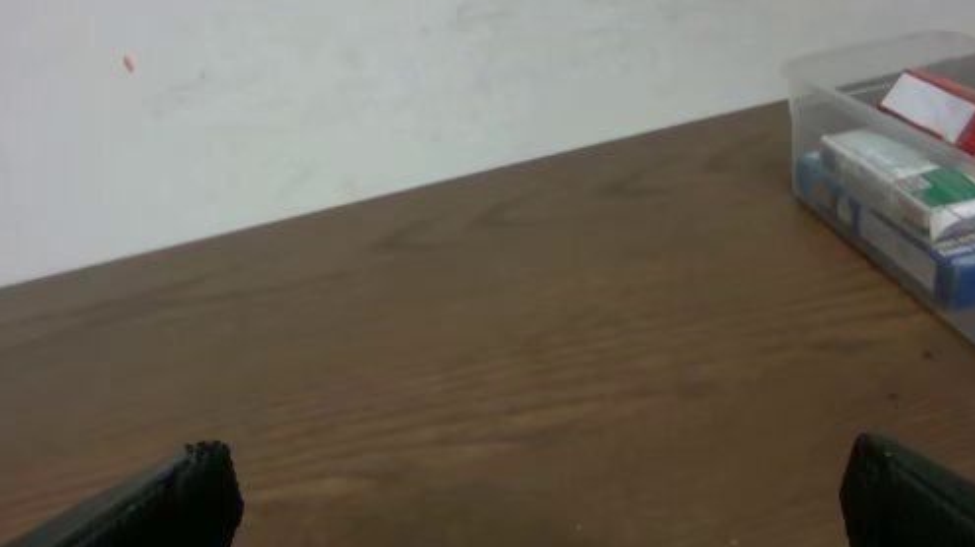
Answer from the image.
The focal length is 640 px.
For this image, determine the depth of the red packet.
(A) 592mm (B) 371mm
(B) 371mm
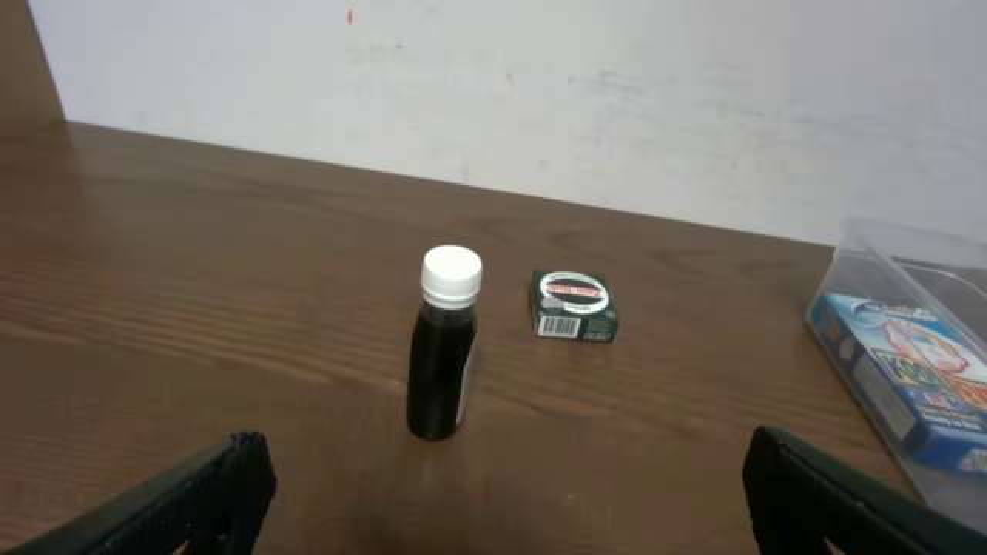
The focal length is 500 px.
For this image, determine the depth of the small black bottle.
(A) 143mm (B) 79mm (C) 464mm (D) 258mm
(D) 258mm
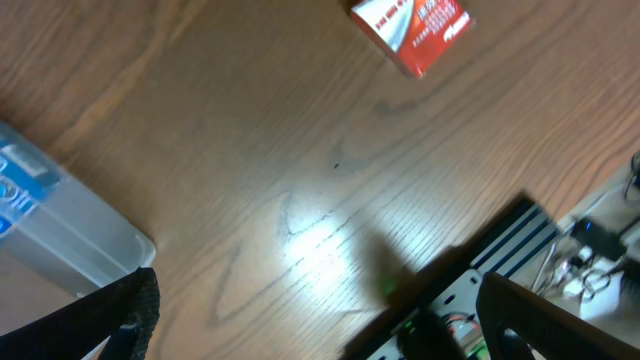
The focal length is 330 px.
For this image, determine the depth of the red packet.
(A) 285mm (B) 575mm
(A) 285mm
